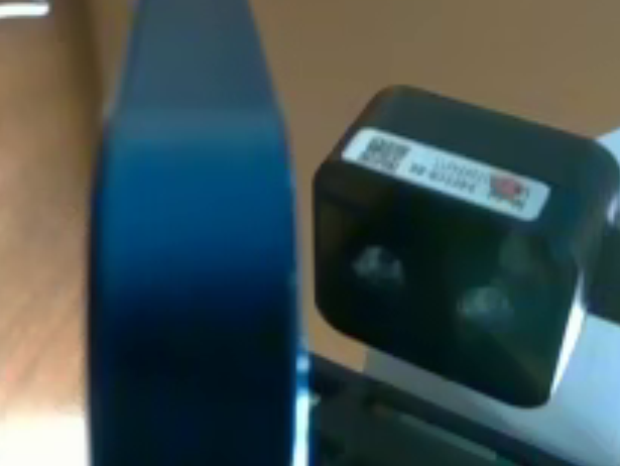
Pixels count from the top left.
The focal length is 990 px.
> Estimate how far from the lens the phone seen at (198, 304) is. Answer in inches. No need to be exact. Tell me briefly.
Measured from the camera, the phone seen at (198, 304) is 2 in away.
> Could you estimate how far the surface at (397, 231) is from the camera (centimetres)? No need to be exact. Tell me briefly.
From where the picture was taken, the surface at (397, 231) is about 16 cm away.
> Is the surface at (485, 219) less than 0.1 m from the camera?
No.
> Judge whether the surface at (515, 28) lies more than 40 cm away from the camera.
Yes.
